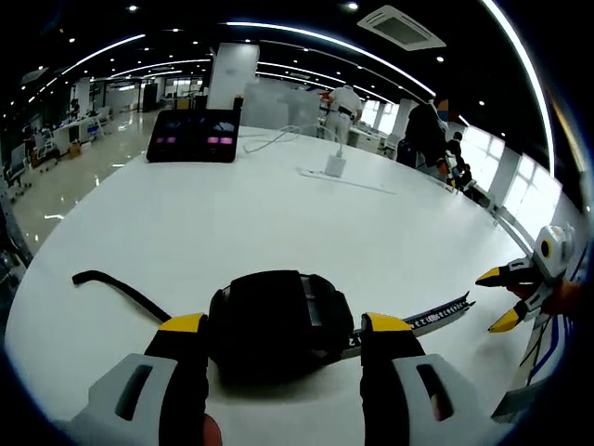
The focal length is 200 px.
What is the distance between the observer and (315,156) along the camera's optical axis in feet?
2.058

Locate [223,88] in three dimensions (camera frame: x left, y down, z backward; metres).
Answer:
(1.316, -2.630, -2.931)

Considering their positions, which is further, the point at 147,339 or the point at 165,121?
the point at 165,121

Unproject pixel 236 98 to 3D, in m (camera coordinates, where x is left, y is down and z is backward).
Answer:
(1.096, -2.500, -3.180)

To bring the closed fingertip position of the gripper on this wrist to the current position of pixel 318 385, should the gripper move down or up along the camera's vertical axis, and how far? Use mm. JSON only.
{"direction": "down", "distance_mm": 63}

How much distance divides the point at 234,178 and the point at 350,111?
2423mm

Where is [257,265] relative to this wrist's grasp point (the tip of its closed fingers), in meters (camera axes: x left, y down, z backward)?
(0.040, -0.017, -0.089)

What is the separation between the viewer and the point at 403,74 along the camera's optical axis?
3.281 metres

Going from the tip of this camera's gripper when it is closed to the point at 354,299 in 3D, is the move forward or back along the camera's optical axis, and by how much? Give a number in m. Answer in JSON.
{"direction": "forward", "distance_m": 0.075}

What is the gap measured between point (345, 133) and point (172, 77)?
4.848 m

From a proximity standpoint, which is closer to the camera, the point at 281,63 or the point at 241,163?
the point at 241,163

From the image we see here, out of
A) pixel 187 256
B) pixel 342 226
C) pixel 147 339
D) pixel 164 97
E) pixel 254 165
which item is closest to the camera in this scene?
pixel 147 339

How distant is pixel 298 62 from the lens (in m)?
4.356

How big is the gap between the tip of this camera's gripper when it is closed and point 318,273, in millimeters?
101

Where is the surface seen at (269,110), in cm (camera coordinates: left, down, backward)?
(12.1, -63.2, -93.8)

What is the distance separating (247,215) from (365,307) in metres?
0.196

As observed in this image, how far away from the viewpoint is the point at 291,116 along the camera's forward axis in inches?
38.91

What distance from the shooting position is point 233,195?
0.311 m

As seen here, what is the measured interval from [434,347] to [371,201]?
13.38 inches

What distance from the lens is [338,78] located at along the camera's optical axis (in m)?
4.708

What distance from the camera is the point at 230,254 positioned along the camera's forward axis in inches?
8.19

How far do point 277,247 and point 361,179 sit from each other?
0.405 m

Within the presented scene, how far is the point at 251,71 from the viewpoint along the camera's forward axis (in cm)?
289.1

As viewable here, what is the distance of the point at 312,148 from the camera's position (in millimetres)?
736

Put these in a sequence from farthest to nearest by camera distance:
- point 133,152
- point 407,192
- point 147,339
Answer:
1. point 133,152
2. point 407,192
3. point 147,339

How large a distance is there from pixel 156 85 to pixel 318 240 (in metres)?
5.980
